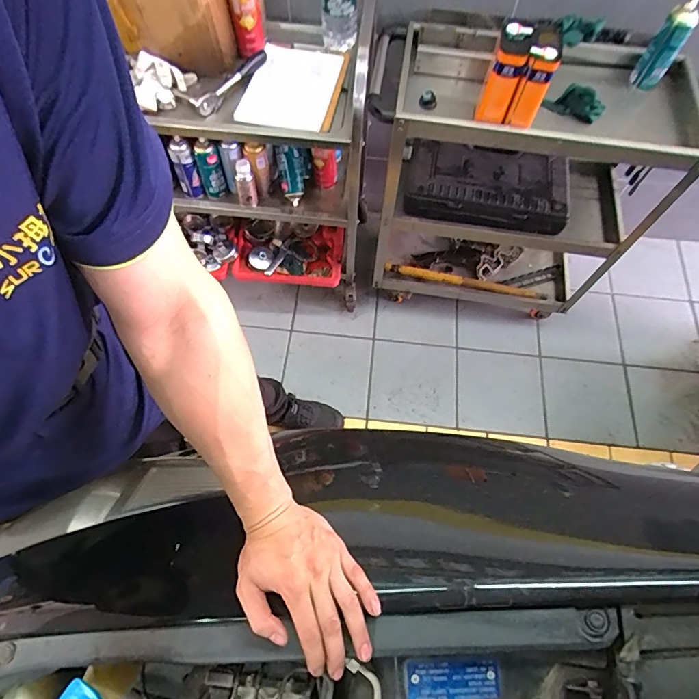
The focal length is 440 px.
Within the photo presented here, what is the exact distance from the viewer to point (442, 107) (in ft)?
3.803

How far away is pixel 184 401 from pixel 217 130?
3.044 ft

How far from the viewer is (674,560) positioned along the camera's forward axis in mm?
486

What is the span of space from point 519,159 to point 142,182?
4.195ft

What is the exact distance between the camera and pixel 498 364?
5.338ft

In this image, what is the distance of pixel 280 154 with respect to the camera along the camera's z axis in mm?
1257

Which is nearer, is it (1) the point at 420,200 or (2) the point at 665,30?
(2) the point at 665,30

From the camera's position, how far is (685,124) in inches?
43.20

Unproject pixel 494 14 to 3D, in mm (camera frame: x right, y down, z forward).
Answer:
(366, -848, 1121)

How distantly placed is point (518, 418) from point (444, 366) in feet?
1.008

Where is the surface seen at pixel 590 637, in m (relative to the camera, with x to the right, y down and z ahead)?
(0.240, 0.287, 0.441)

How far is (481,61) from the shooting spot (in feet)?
3.371

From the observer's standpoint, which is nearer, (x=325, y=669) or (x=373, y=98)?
(x=325, y=669)

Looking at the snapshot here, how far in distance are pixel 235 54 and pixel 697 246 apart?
1.916 m

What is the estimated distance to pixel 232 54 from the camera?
1.116m

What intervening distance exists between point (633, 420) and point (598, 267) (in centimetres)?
56.8

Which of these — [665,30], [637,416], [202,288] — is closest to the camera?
[202,288]

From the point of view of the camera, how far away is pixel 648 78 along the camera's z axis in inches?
42.71

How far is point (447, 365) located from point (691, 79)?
1010 millimetres

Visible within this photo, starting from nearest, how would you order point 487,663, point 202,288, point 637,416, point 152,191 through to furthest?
point 152,191
point 202,288
point 487,663
point 637,416

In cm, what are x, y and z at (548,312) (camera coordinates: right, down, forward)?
(72.1, -13.5, 160.4)

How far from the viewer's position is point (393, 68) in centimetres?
111.3

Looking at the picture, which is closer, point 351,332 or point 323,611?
point 323,611
